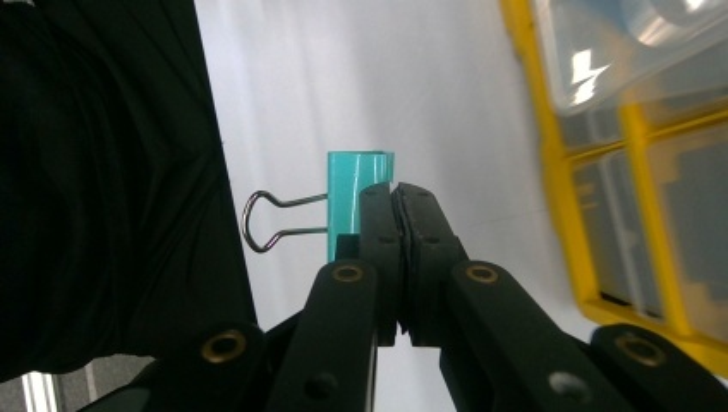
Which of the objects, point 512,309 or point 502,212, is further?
point 502,212

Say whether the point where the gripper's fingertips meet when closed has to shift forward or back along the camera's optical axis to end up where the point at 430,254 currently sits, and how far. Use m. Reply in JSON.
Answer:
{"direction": "back", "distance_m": 0.029}

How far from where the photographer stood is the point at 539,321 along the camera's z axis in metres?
0.061

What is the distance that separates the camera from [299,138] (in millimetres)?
349

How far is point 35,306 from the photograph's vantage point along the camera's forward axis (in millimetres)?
344

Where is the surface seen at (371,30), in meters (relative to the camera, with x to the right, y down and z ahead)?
(0.008, -0.166, 0.350)

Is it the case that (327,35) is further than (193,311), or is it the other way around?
(193,311)

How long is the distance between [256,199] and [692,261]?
31.9 centimetres

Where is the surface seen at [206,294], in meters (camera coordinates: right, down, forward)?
(-0.170, 0.096, 0.405)

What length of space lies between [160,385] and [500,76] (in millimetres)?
365

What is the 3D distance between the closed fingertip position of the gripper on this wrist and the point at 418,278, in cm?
3.0

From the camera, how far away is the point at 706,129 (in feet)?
0.605

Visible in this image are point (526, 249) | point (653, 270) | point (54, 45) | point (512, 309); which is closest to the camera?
point (512, 309)

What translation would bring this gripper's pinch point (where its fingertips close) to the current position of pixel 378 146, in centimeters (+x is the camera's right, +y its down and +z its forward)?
(0.5, -6.1, 23.5)

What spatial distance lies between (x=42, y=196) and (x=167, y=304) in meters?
0.158

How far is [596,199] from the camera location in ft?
0.935

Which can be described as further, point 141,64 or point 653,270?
point 141,64

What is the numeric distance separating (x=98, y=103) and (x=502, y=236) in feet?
1.331

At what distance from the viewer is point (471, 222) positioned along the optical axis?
1.131ft

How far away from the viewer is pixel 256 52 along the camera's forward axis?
0.351 meters

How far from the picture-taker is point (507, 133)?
1.134 feet

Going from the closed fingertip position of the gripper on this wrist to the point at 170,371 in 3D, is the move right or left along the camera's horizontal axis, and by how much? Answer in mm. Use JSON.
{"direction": "left", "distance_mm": 37}

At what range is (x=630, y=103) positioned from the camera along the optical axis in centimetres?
22.6

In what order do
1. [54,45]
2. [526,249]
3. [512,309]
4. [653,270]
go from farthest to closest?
1. [54,45]
2. [526,249]
3. [653,270]
4. [512,309]

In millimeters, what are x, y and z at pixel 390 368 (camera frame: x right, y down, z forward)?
(25, 151, 345)

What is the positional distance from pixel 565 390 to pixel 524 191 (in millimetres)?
321

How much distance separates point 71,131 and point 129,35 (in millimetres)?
128
